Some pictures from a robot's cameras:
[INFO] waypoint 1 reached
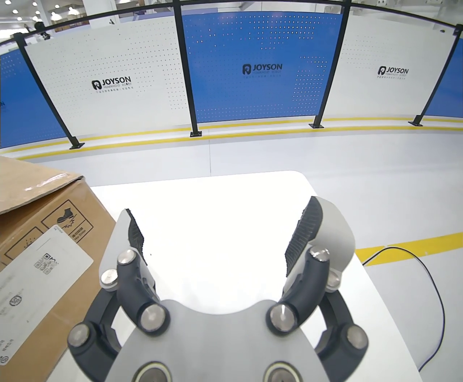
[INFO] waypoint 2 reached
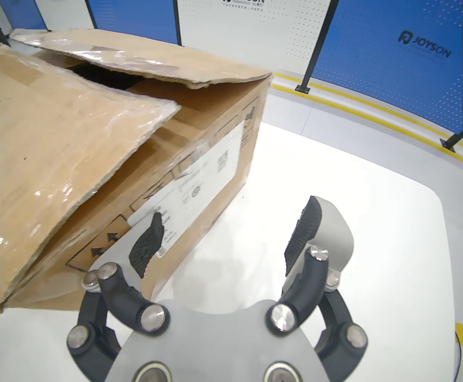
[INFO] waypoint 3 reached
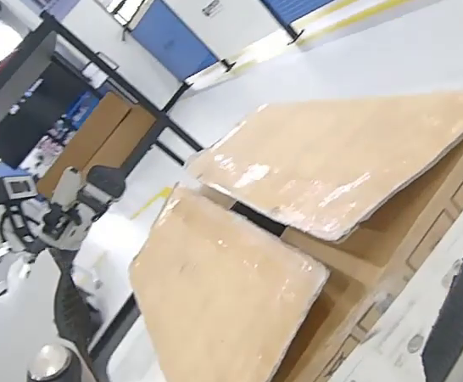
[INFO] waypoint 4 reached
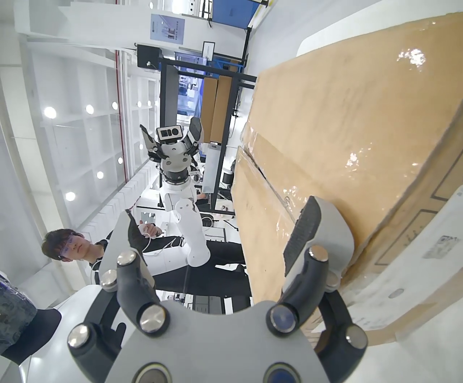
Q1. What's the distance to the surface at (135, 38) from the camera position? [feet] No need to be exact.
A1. 10

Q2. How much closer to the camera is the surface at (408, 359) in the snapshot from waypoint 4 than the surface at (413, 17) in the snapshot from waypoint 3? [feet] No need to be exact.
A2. 6

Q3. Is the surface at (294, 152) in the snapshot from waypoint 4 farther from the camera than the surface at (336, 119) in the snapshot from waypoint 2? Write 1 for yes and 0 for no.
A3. 0

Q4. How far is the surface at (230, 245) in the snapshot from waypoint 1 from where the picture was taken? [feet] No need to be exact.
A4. 1

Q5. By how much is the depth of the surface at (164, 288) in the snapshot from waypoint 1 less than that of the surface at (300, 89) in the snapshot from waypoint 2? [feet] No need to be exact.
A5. 5

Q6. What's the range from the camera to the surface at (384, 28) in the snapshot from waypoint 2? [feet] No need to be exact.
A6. 4

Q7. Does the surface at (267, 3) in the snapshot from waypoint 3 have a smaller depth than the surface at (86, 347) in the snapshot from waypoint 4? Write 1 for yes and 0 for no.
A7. 0

